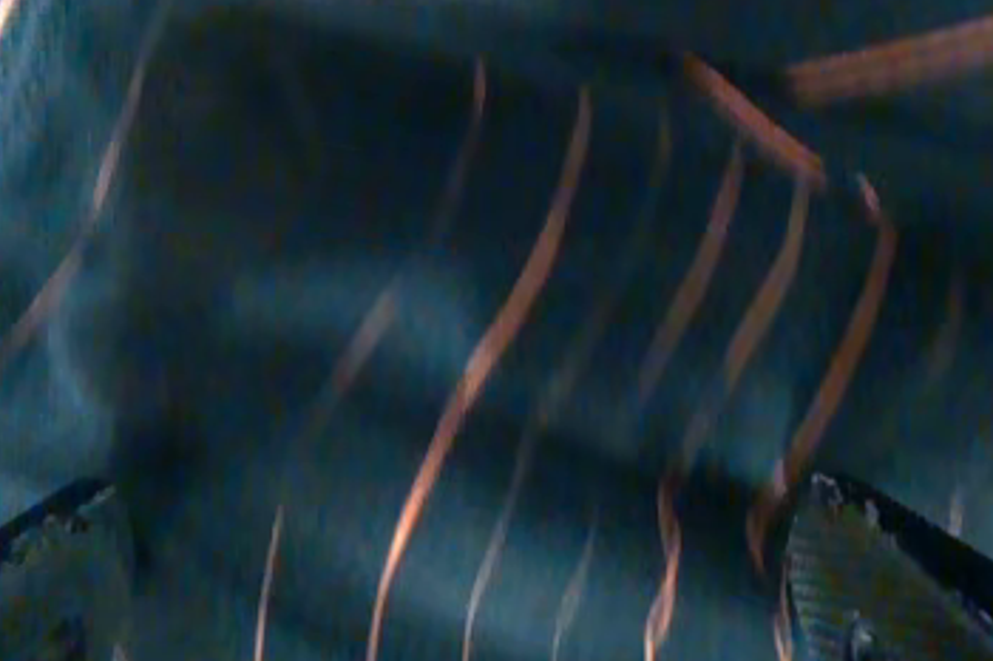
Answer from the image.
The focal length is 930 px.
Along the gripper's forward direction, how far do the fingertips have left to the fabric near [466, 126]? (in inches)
0.7 in
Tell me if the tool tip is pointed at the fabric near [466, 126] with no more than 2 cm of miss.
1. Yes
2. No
2. No
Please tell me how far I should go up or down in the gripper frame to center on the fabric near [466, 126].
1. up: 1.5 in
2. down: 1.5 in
1. up: 1.5 in
